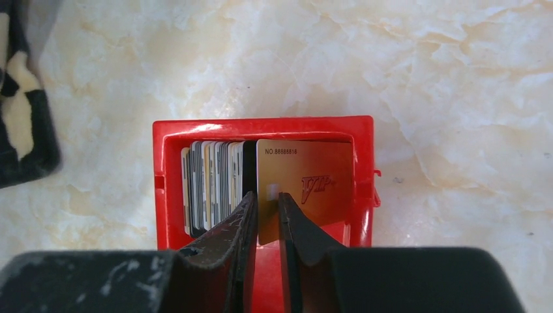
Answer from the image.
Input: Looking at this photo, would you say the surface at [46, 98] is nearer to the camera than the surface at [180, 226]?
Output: Nope
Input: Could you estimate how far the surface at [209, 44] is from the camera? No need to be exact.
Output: From the lens, the surface at [209, 44] is about 232 millimetres away.
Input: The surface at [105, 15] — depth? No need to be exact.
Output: Measured from the camera, the surface at [105, 15] is 257 millimetres away.
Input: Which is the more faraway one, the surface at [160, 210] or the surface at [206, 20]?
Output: Checking the surface at [160, 210] against the surface at [206, 20], the farther from the camera turns out to be the surface at [206, 20].
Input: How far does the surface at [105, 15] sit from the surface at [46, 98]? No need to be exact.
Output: Going straight from the surface at [46, 98] to the surface at [105, 15] covers 106 millimetres.
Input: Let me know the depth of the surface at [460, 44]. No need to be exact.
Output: In this image, the depth of the surface at [460, 44] is roughly 184 millimetres.
